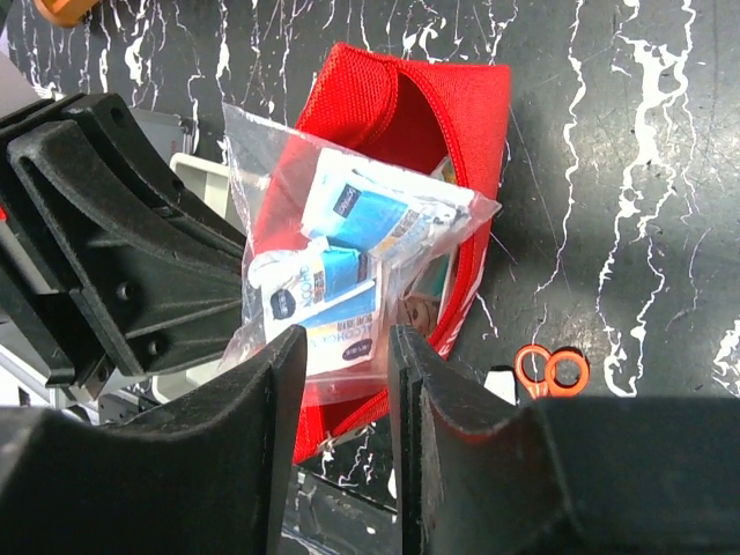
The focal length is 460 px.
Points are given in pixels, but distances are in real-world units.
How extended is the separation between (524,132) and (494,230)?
2.36 inches

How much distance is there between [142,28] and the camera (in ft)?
1.40

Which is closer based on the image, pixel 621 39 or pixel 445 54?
pixel 621 39

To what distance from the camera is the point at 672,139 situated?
23.0 centimetres

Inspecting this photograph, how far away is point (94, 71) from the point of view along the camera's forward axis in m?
0.47

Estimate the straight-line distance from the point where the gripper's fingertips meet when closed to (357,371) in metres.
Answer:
0.05

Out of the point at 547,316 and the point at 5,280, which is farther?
the point at 547,316

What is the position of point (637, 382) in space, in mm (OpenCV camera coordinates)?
(150, 56, 254)

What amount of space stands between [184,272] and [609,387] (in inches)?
9.32

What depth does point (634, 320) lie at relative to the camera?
0.25m

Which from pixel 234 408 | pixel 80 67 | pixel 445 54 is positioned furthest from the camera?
pixel 80 67

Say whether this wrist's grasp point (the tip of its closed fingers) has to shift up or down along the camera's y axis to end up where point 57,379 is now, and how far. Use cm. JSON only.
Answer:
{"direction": "down", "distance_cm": 2.0}

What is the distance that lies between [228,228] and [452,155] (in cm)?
9.3

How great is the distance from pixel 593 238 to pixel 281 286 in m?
0.18

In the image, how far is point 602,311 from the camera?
258 mm

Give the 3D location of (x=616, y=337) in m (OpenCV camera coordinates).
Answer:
(0.139, 0.031, 0.256)

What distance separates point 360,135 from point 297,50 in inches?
9.05

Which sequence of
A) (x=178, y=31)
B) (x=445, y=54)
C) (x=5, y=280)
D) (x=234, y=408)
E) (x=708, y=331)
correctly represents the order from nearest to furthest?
1. (x=234, y=408)
2. (x=5, y=280)
3. (x=708, y=331)
4. (x=445, y=54)
5. (x=178, y=31)

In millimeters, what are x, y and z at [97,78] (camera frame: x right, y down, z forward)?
(-287, -214, 473)

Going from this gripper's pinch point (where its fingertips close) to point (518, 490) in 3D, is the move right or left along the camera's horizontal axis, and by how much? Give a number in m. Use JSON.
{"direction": "right", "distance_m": 0.021}

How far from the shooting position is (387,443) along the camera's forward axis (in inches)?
13.71

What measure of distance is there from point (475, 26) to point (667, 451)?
11.62 inches

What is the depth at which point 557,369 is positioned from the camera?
274 millimetres

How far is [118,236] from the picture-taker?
150mm

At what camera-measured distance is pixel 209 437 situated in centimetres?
6.1

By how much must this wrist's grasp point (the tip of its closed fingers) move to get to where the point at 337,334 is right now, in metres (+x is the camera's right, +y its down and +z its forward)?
(-0.005, 0.004, 0.032)

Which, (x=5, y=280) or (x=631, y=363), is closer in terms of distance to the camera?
(x=5, y=280)
